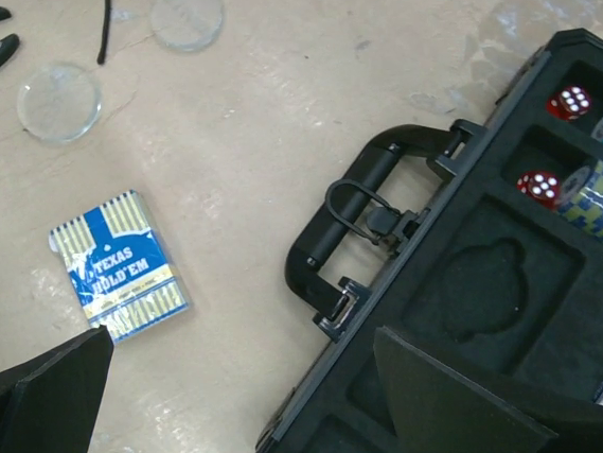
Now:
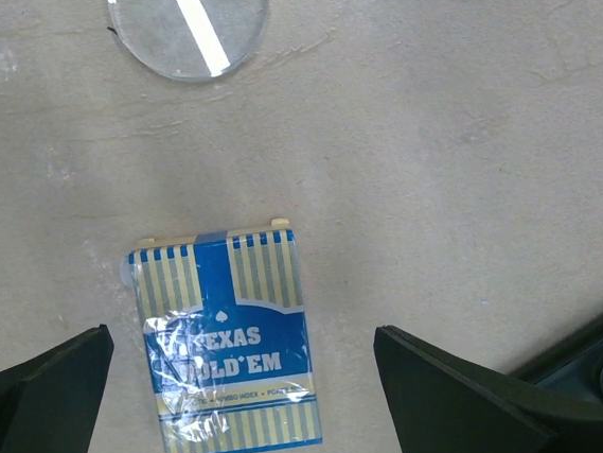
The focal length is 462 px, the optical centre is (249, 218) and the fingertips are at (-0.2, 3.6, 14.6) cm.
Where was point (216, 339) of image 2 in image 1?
[108, 262]
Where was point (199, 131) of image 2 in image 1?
[81, 163]
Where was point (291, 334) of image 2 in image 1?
[148, 244]
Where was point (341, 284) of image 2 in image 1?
[182, 218]
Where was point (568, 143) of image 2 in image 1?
[280, 100]
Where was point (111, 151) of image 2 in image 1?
[38, 189]
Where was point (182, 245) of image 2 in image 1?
[77, 216]
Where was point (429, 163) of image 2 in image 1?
[208, 137]
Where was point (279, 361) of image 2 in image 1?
[146, 262]
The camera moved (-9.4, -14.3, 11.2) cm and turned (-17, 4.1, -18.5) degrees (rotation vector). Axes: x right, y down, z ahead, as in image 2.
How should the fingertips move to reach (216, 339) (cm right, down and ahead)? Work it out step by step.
In image 1: (108, 262)
Lens distortion: small
Corrected for the turn = (108, 262) rotated by (17, -4.1, 18.5) degrees = (82, 69)
Parallax in y = 69 - 339 = -270 px
Pixels from centre = 69 - 218 = -149 px
Depth = (focal length * move down - pixels from centre * move ahead) / parallax = (462 * (-14.3) - (-149) * 11.2) / (-270) = (-6606.6 - (-1668.8)) / (-270) = -4937.8 / (-270) = 18.3 cm
Right of the camera = (x - centre x) * depth / focal length = (216 - 249) * 18.3 / 462 = -1.3 cm
Down from the camera = (y - centre y) * depth / focal length = (339 - 218) * 18.3 / 462 = 4.8 cm
From the fingertips = (right, down, depth) - fingertips = (-1.3, 4.8, 18.3) - (-0.2, 3.6, 14.6) = (-1.1, 1.2, 3.7) cm
Would closing now pinch that exact spot? no
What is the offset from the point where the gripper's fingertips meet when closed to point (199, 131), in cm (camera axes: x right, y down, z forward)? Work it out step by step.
In image 1: (81, 163)
Lens distortion: small
Corrected for the turn = (81, 163) rotated by (17, -4.1, 18.5) degrees = (77, -53)
Parallax in y = -53 - 131 = -184 px
Pixels from centre = -53 - 218 = -271 px
Depth = (focal length * move down - pixels from centre * move ahead) / parallax = (462 * (-14.3) - (-271) * 11.2) / (-184) = (-6606.6 - (-3035.2)) / (-184) = -3571.4 / (-184) = 19.4 cm
Right of the camera = (x - centre x) * depth / focal length = (199 - 249) * 19.4 / 462 = -2.1 cm
Down from the camera = (y - centre y) * depth / focal length = (131 - 218) * 19.4 / 462 = -3.7 cm
From the fingertips = (right, down, depth) - fingertips = (-2.1, -3.7, 19.4) - (-0.2, 3.6, 14.6) = (-1.9, -7.3, 4.8) cm
Would closing now pinch that exact spot? no
